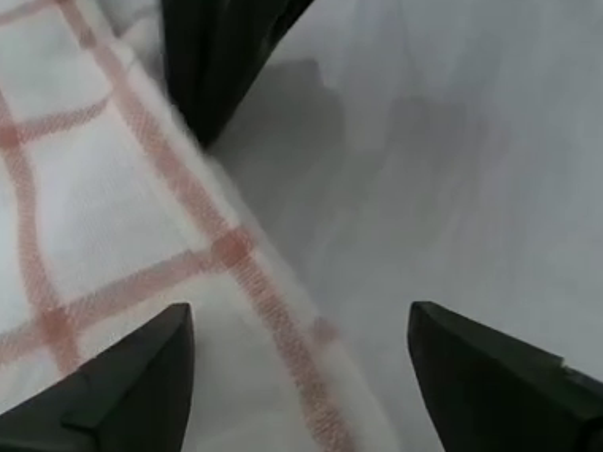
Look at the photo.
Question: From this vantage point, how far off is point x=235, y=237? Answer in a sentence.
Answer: The distance between the lens and point x=235, y=237 is 5.4 inches.

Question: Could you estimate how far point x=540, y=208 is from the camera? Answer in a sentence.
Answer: Point x=540, y=208 has a depth from the camera of 6.4 inches.

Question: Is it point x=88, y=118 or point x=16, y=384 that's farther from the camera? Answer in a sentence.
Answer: Seen from the camera, of point x=88, y=118 and point x=16, y=384 the further one is point x=88, y=118.

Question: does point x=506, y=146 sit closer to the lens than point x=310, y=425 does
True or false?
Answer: false

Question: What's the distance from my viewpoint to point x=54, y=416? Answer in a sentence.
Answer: The depth of point x=54, y=416 is 2.3 inches.

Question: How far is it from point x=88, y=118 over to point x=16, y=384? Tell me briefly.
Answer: Straight-line distance, point x=88, y=118 to point x=16, y=384: 3.4 inches.

